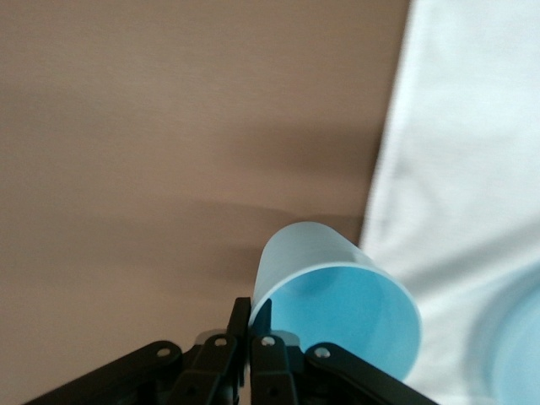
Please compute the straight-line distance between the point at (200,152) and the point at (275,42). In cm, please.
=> 8.5
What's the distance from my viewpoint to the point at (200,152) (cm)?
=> 22.2
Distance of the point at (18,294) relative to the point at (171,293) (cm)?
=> 12.0
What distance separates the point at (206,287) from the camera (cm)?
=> 24.6
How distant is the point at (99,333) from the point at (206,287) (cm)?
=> 9.7
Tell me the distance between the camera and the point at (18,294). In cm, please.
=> 25.1
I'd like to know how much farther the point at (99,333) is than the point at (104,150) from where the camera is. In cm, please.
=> 3.6
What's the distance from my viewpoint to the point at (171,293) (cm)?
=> 24.8
